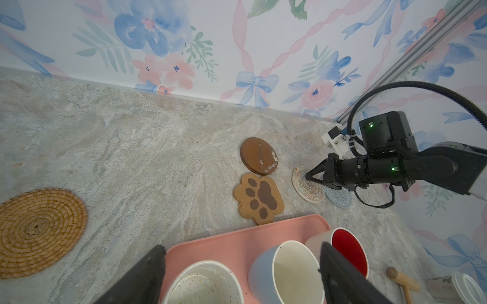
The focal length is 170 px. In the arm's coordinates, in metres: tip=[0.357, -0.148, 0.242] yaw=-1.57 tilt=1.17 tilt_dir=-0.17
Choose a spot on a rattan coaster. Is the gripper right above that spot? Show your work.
Rattan coaster: pixel (39, 231)
Spot straight below the gripper: (186, 281)
Offset right in the image ≈ -0.200 m
Offset up in the image ≈ 0.046 m
Image right, in the arm's axes = (cos(yaw), sin(yaw)) = (cos(-1.57), sin(-1.57)) = (0.001, -1.000)
Image up, in the arm's axes = (-sin(yaw), cos(yaw)) = (1.000, 0.001)
Move = offset right × image right + offset up × image up = -0.200 × (0.001, -1.000) + 0.046 × (1.000, 0.001) = (0.046, 0.200) m
Goal = tip + move = (0.357, -0.148) + (0.046, 0.200) = (0.403, 0.052) m
Length of the move = √(0.046² + 0.200²) = 0.205 m
Lined up (within 0.02 m)? 0.205 ≥ 0.02, so no
